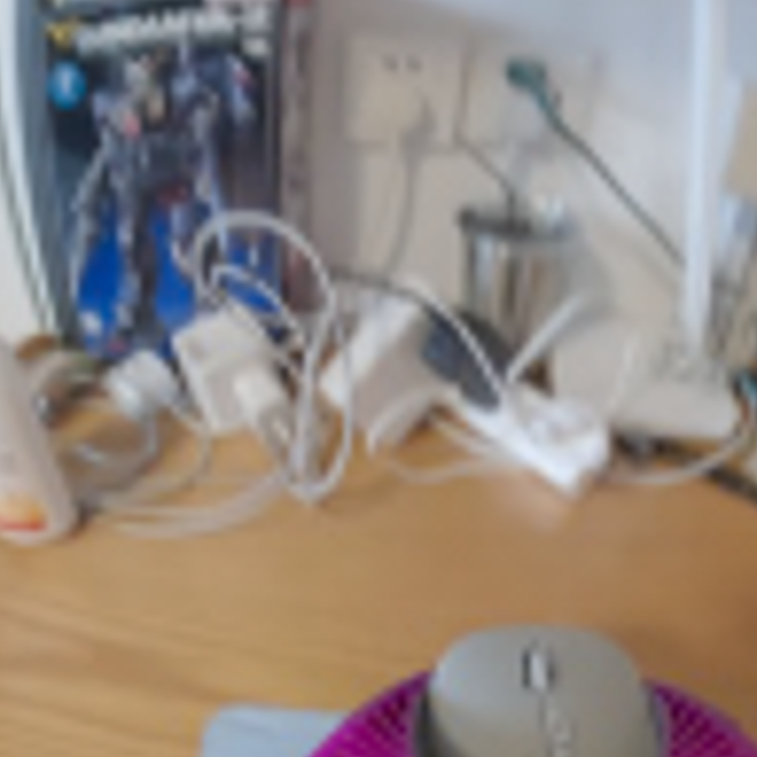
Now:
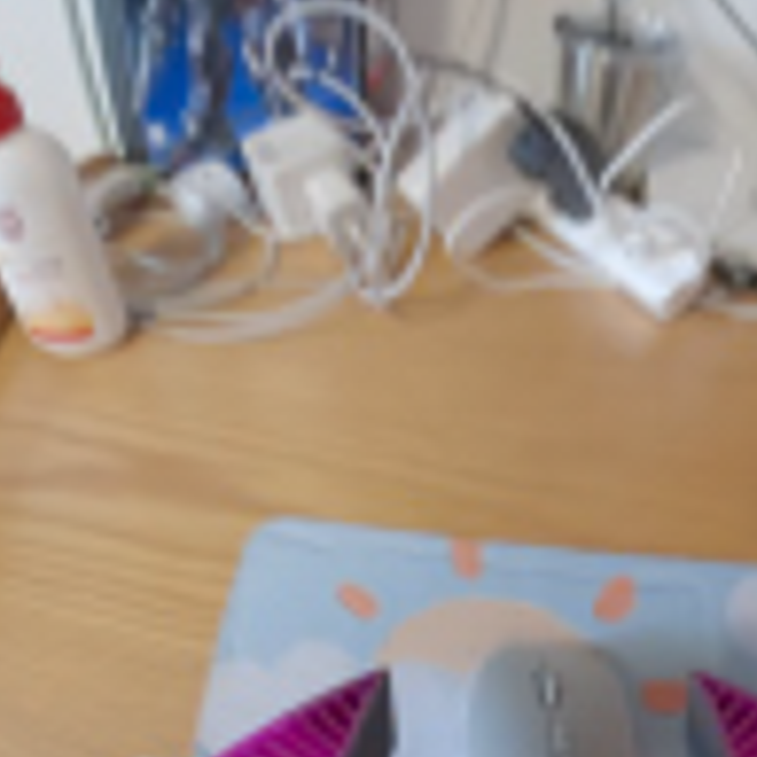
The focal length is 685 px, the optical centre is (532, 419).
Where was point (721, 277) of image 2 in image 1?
[625, 449]
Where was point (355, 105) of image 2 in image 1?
[276, 303]
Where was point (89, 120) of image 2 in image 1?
[28, 306]
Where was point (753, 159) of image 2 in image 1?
[651, 328]
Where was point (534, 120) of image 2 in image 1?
[442, 324]
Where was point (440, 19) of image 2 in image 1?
[352, 212]
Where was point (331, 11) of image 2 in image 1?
[251, 224]
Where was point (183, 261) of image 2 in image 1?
[123, 454]
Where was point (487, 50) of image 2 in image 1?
[396, 246]
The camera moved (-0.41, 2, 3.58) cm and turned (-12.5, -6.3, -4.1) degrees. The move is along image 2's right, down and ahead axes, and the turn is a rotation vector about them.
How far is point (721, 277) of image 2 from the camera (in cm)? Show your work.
In image 1: (625, 449)
Lens distortion: too large to triangulate
Depth ≈ 48.5 cm
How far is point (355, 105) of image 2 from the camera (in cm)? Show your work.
In image 1: (276, 303)
Lens distortion: too large to triangulate
Depth ≈ 47.1 cm
